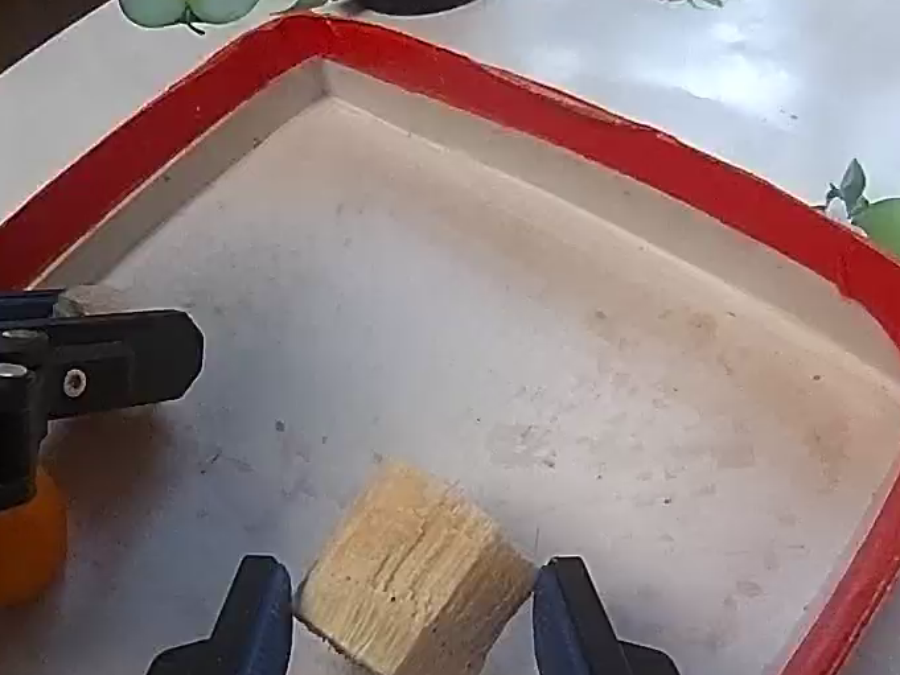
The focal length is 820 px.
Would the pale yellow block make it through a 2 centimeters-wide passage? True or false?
false
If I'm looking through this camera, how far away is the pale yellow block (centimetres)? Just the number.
12
